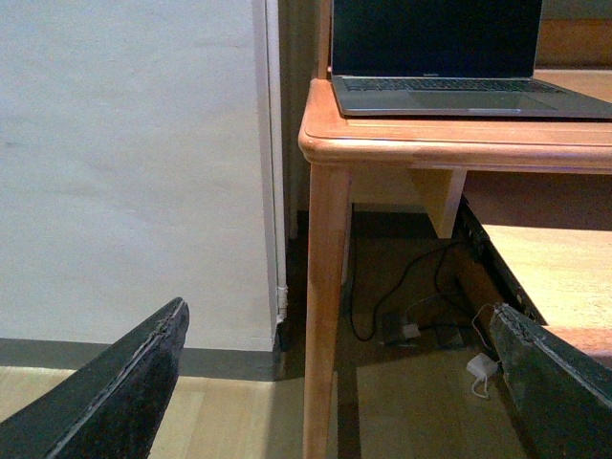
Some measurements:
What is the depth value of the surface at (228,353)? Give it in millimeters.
approximately 936 millimeters

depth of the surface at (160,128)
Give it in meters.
approximately 0.648 meters

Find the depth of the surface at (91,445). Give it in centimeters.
approximately 6.3 centimeters

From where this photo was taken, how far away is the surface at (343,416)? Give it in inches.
approximately 35.4 inches

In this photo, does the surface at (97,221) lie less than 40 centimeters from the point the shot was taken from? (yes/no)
no

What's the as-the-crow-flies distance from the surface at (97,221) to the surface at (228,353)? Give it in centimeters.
approximately 43.0 centimeters

